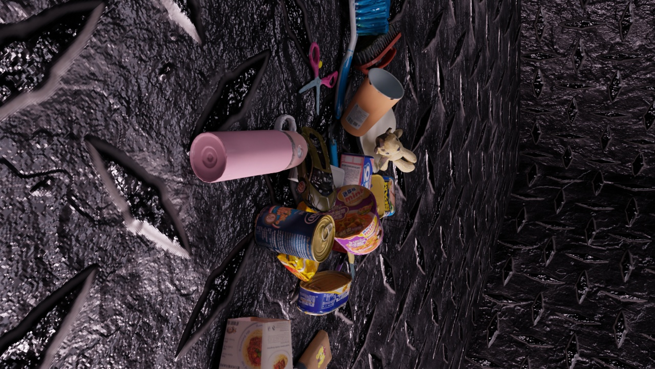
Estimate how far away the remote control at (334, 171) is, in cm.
85.1
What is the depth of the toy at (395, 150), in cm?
106.6
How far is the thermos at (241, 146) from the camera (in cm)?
67.6
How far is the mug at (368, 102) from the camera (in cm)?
90.0
